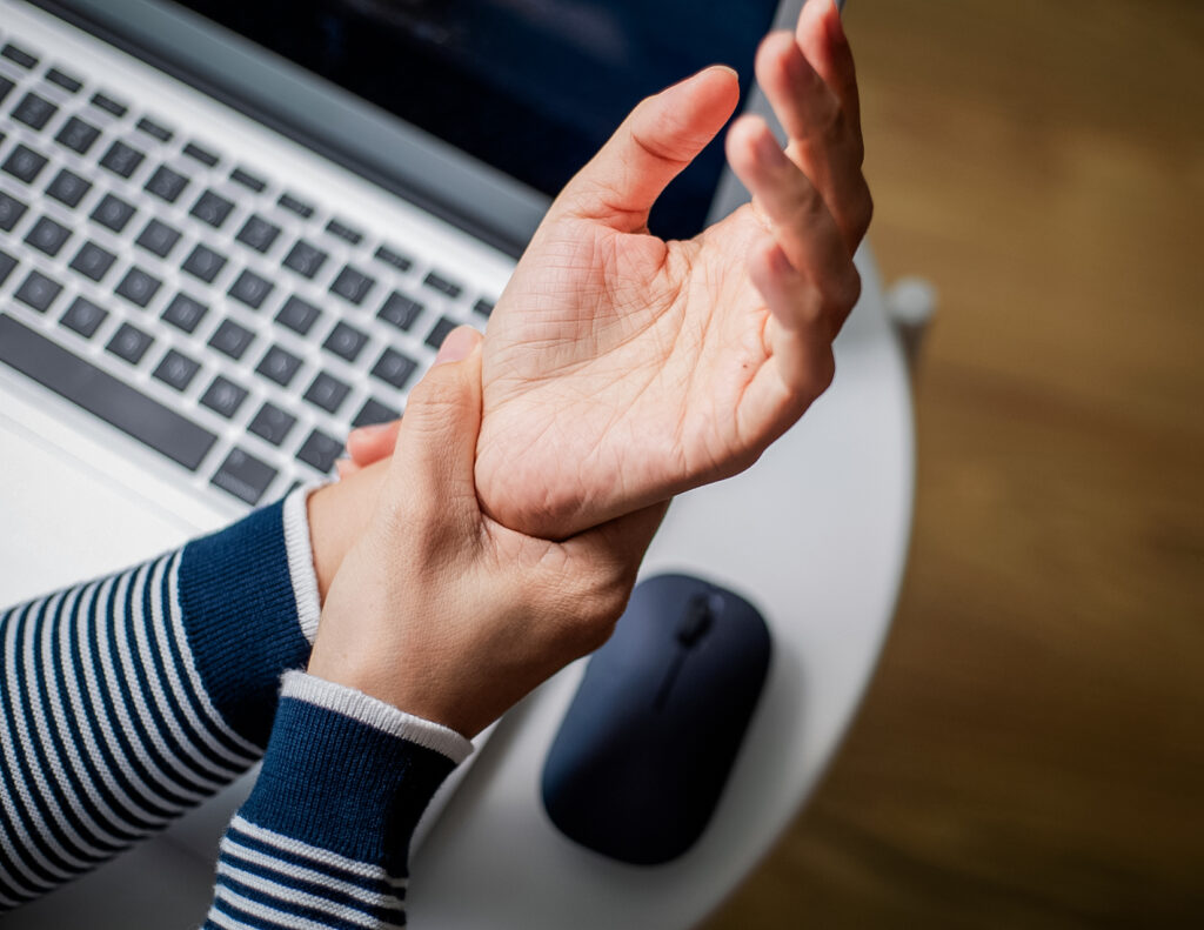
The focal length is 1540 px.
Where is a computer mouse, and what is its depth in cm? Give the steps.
Location: (657, 722)
Opposite edges: (597, 849), (717, 587)
Size in pixels = sqrt((717 - 597)^2 + (849 - 587)^2) = 288 px
True size: about 9.8 cm
Depth = focal length * true size / size in pixels = 1540 * 9.8 / 288 = 52.4 cm
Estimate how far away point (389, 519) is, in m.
0.488
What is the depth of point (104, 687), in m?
0.510
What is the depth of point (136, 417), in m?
0.534
